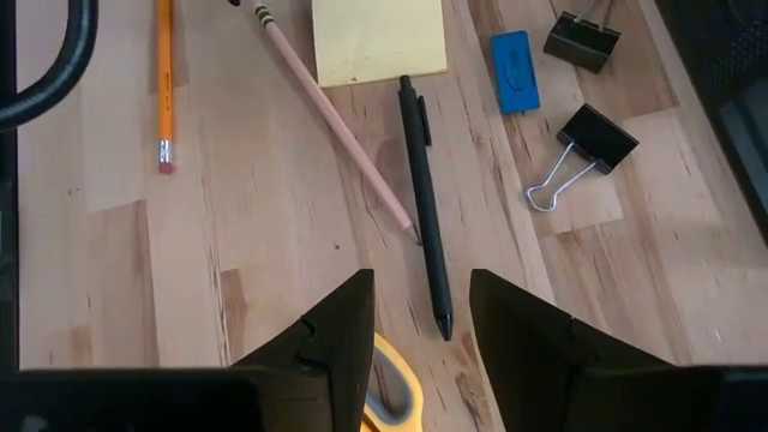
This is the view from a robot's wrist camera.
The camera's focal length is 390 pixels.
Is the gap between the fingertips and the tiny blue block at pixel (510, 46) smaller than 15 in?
Yes
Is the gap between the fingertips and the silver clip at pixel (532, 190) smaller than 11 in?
Yes
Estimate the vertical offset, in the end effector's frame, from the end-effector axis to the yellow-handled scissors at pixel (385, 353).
Down: 3.0 in
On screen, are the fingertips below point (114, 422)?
No
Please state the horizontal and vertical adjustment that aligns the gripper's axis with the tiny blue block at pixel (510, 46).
Right: 2.2 in / up: 2.7 in
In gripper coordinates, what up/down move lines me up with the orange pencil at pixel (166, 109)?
Up: 1.3 in
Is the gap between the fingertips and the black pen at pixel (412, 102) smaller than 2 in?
No
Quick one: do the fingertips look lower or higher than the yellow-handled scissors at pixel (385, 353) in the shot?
Higher
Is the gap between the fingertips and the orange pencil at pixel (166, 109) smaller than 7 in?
No
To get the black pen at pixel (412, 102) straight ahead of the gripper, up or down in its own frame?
Up
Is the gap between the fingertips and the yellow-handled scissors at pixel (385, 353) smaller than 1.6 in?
No
